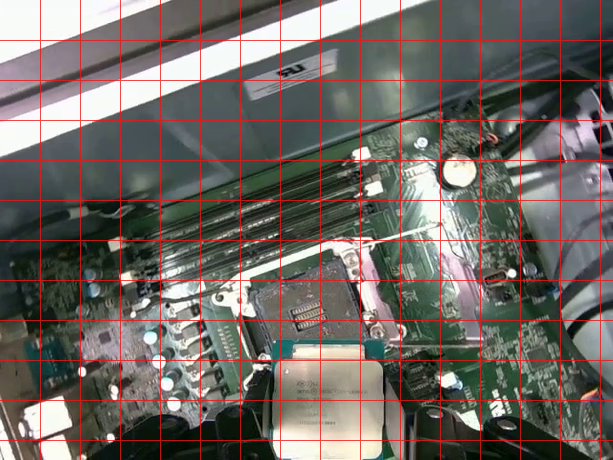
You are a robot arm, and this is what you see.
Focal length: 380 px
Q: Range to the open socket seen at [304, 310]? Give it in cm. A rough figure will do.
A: 23
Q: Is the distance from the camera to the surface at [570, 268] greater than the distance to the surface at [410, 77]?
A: yes
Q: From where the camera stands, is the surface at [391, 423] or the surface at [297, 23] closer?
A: surface at [297, 23]
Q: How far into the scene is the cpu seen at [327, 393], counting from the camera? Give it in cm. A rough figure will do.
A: 15
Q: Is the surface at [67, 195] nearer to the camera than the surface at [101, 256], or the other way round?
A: surface at [67, 195]
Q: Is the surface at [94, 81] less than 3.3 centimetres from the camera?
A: no
